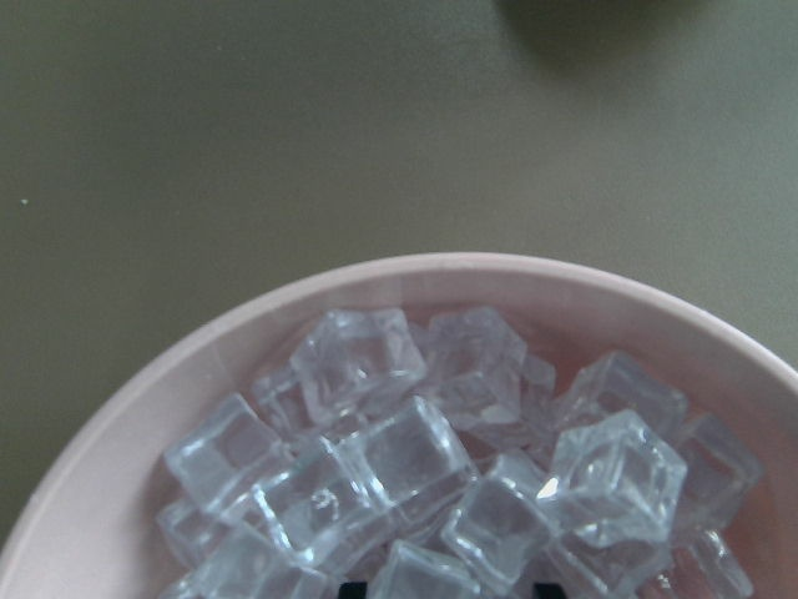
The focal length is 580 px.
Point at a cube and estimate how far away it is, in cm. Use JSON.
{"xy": [614, 487], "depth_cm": 14.1}
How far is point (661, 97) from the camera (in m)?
0.216
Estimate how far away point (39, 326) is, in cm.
21.4
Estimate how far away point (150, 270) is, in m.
0.215
